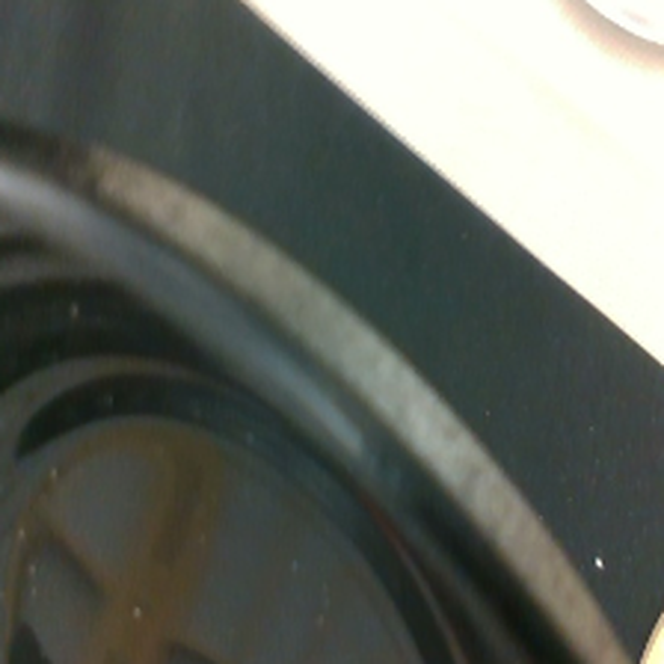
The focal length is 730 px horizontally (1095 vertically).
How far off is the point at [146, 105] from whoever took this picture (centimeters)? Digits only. 35.5
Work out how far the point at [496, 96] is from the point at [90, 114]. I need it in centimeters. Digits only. 19.8
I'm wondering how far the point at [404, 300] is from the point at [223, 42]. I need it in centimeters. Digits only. 11.7
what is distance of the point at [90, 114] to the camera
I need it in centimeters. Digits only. 36.4
